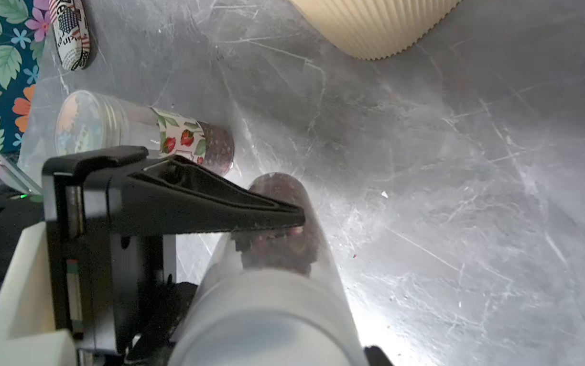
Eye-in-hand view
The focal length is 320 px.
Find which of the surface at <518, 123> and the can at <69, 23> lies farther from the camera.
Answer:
the can at <69, 23>
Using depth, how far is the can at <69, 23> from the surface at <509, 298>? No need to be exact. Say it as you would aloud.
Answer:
sixty-three centimetres
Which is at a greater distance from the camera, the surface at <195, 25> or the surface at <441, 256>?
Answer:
the surface at <195, 25>
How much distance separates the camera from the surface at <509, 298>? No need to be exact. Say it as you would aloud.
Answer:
twenty-six centimetres
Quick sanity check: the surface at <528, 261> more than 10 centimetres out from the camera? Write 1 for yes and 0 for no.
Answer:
1
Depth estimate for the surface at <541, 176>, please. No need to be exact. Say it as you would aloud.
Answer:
twenty-six centimetres
